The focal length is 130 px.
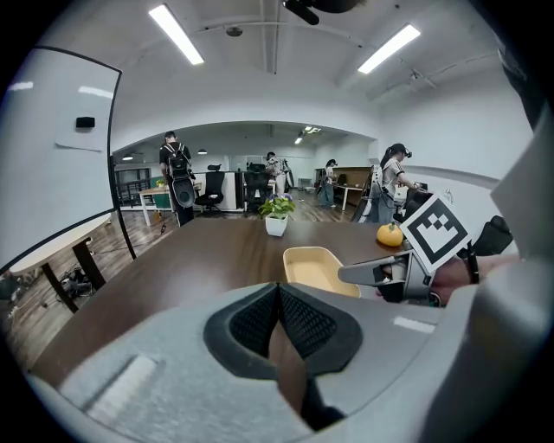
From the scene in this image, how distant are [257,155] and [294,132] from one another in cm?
172.1

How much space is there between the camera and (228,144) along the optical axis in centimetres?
460.0

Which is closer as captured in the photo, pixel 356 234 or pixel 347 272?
pixel 347 272

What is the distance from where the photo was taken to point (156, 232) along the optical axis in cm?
193.9

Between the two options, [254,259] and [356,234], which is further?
[356,234]

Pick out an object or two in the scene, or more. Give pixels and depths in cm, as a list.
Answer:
- container (319, 269): 28.9 cm

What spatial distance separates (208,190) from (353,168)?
14.883 feet

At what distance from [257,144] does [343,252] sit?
536.1 centimetres

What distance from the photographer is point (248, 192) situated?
2617 mm

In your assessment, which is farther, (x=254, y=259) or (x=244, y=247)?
(x=244, y=247)

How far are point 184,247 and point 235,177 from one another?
107.76 inches

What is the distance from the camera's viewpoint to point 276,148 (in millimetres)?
4722

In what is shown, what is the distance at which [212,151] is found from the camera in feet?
15.28

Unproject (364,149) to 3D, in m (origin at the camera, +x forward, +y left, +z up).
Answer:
(3.226, -2.673, 2.182)

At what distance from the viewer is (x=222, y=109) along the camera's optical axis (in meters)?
2.24

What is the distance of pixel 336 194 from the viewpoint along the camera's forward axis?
503.6 cm

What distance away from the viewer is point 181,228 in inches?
18.97

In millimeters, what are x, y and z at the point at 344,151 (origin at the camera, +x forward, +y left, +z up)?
(4340, -2584, 2658)
